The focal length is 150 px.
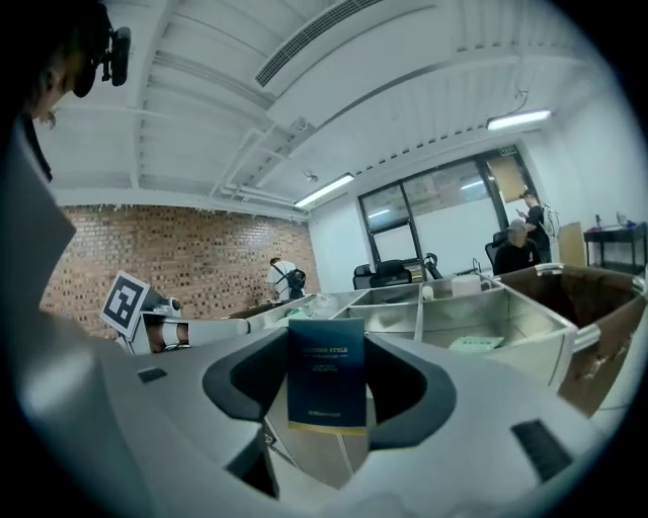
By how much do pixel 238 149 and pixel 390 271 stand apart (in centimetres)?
209.8

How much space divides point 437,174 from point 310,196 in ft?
7.832

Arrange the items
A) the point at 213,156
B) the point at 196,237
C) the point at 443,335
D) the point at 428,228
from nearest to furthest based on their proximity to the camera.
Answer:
the point at 443,335
the point at 213,156
the point at 196,237
the point at 428,228

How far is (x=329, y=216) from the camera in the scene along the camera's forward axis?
11.101 ft

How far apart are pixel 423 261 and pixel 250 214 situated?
3.290 meters

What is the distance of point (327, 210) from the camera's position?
3408 mm

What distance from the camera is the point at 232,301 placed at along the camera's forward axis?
2.032m

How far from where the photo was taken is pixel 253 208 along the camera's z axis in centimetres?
251.6

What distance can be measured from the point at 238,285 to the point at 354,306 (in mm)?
2274

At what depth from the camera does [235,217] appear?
91.37 inches

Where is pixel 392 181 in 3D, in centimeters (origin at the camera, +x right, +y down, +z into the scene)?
(135.2, -149.1, 274.1)

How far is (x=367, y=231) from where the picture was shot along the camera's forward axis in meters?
3.133

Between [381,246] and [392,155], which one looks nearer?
[392,155]

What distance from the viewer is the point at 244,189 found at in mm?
2079

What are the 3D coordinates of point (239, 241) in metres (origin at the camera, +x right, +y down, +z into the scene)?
(-1.416, -0.234, 2.310)

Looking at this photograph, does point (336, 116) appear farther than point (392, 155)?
No

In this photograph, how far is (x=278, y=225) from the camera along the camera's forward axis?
3040 millimetres

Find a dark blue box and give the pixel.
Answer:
(326,373)
